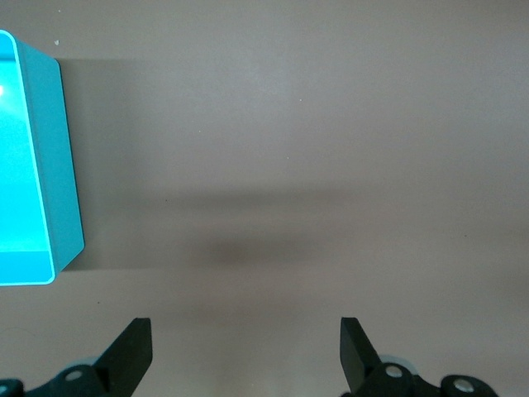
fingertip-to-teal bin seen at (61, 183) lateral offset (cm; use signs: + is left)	29.6
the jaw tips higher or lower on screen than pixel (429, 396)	higher
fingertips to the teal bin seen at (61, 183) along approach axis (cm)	31.4
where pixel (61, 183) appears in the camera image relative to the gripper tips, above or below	above
